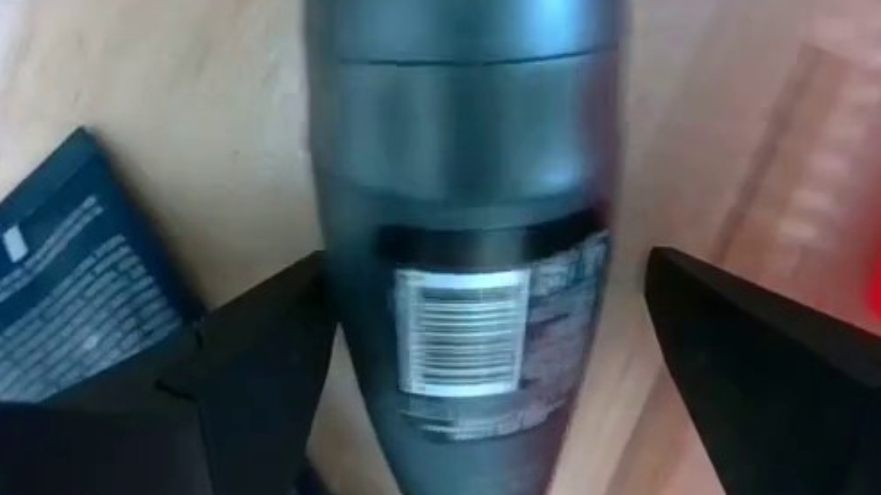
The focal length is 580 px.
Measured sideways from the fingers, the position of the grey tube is 0.009 meters to the left.
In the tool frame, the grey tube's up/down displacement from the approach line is 0.030 meters up.
